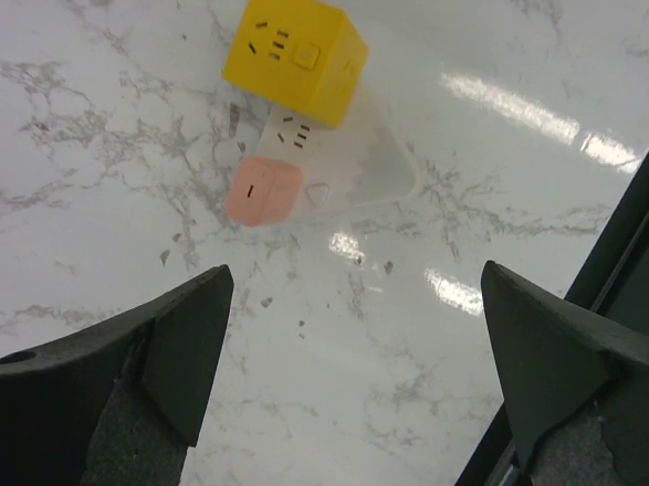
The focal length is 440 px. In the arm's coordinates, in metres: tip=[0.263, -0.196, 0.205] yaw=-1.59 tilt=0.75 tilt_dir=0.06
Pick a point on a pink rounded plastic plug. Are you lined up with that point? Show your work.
Pink rounded plastic plug: pixel (267, 185)
Where the gripper would land if lowered straight down: (376, 212)
Gap right in the picture ≈ -0.064 m
Gap up in the picture ≈ 0.026 m
Picture right, in the arm's axes = (cos(yaw), sin(yaw)) = (cos(-1.59), sin(-1.59)) = (-0.019, -1.000)
Picture up, in the arm's axes = (-sin(yaw), cos(yaw)) = (1.000, -0.019)
Move = gap right × picture right + gap up × picture up = -0.064 × (-0.019, -1.000) + 0.026 × (1.000, -0.019) = (0.027, 0.064) m
New position = tip + move = (0.263, -0.196) + (0.027, 0.064) = (0.290, -0.132) m
Length of the move = √(0.027² + 0.064²) = 0.069 m
Lined up (within 0.02 m)? 0.069 ≥ 0.02, so no
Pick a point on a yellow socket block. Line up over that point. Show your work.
Yellow socket block: pixel (299, 54)
Where the gripper would land if lowered straight down: (376, 212)
Gap right in the picture ≈ -0.038 m
Gap up in the picture ≈ 0.098 m
Picture right, in the arm's axes = (cos(yaw), sin(yaw)) = (cos(-1.59), sin(-1.59)) = (-0.019, -1.000)
Picture up, in the arm's axes = (-sin(yaw), cos(yaw)) = (1.000, -0.019)
Move = gap right × picture right + gap up × picture up = -0.038 × (-0.019, -1.000) + 0.098 × (1.000, -0.019) = (0.099, 0.036) m
New position = tip + move = (0.263, -0.196) + (0.099, 0.036) = (0.362, -0.160) m
Length of the move = √(0.099² + 0.036²) = 0.105 m
Lined up already (within 0.02 m)? 0.105 ≥ 0.02, so no
